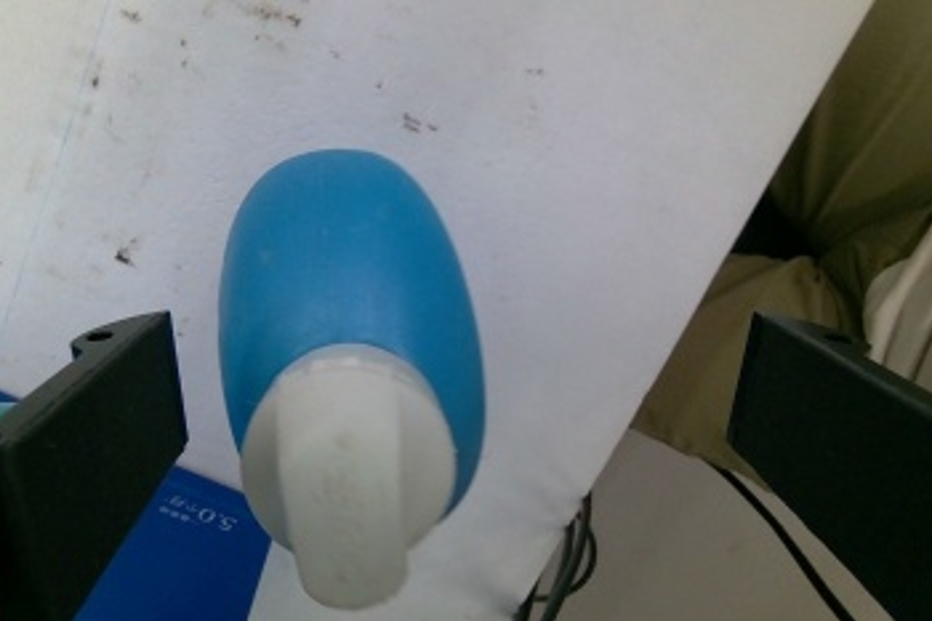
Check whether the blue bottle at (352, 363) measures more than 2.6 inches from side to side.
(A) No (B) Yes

A

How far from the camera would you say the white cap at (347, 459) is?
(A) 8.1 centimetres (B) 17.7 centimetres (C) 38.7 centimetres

A

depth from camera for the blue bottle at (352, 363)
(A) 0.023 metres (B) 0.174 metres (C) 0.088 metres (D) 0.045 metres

C

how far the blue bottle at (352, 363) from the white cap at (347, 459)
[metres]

0.015 metres

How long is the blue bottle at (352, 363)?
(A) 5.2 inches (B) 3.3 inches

B

